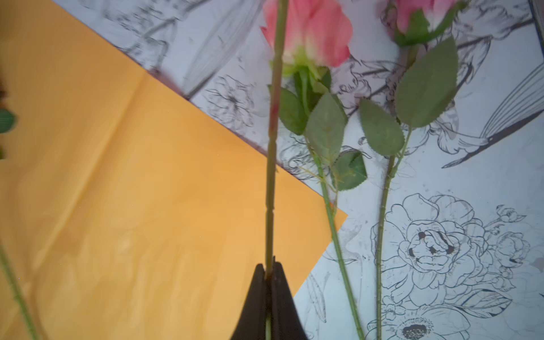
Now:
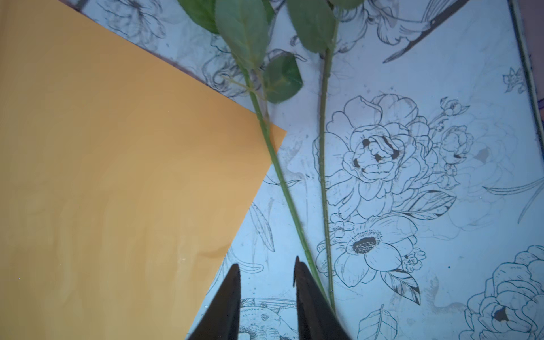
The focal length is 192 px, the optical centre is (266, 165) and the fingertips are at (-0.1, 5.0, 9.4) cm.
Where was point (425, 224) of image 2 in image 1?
[478, 322]
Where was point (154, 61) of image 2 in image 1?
[241, 144]
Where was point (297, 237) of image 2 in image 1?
[350, 313]
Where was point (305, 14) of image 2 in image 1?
[376, 125]
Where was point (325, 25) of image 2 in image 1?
[394, 138]
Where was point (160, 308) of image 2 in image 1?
out of view
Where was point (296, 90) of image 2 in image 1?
[360, 181]
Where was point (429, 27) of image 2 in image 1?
[486, 143]
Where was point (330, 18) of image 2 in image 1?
[399, 134]
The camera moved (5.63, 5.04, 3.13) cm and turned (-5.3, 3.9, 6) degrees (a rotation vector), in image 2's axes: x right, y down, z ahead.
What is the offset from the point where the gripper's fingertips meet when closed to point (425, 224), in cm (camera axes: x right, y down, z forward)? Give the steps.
In image 1: (478, 322)
Lens distortion: small, but non-square pixels can throw off triangulation
Depth ≈ 18.2 cm
Right of the camera ≈ 15.1 cm
Down from the camera ≈ 5.3 cm
Offset = (right, down, depth) − fingertips = (15.1, 5.3, 18.2) − (-0.1, 5.0, 9.4) = (15.2, 0.3, 8.8) cm
Between the fingers? no
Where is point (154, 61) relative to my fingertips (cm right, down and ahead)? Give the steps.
In image 1: (241, 144)
Lens distortion: small
Corrected for the turn = (241, 144) rotated by (5.3, -3.9, -6) degrees = (224, 129)
Parallax in x = 224 − 154 = 70 px
Pixels from centre = 224 − 266 = -42 px
Depth = (focal length × move right − pixels from centre × move ahead) / parallax = (192 × 5.63 − (-42) × 3.13) / 70 = (1080.96 − (-131.46)) / 70 = 1212.42 / 70 = 17.3 cm
Right of the camera ≈ -10.2 cm
Down from the camera ≈ -8.8 cm
Offset = (right, down, depth) − fingertips = (-10.2, -8.8, 17.3) − (-0.1, 5.0, 9.4) = (-10.1, -13.8, 7.9) cm
Between the fingers? no
